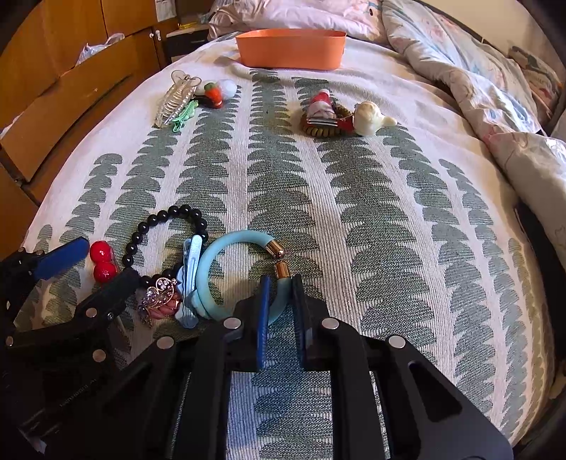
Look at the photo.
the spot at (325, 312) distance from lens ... 8.9 cm.
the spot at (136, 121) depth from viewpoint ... 22.0 cm.
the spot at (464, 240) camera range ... 12.6 cm.
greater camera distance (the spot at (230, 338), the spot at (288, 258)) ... The spot at (288, 258).
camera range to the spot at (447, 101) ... 29.2 cm.
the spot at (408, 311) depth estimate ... 10.3 cm.
